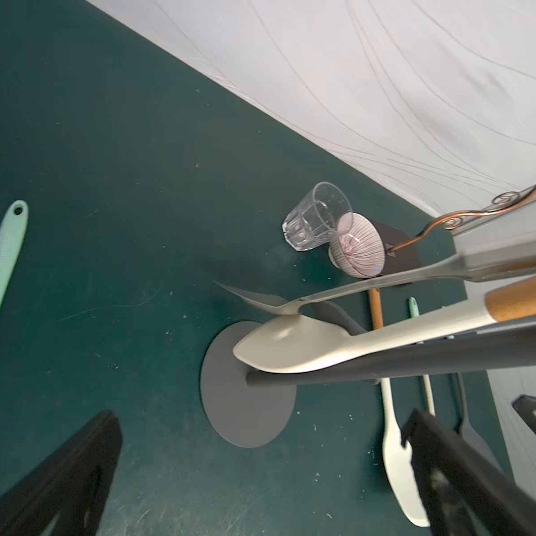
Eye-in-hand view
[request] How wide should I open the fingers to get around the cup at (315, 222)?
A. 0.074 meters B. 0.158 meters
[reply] A.
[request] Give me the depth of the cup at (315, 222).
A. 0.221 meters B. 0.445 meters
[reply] B.
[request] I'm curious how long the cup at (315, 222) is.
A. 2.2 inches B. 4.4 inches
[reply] B.
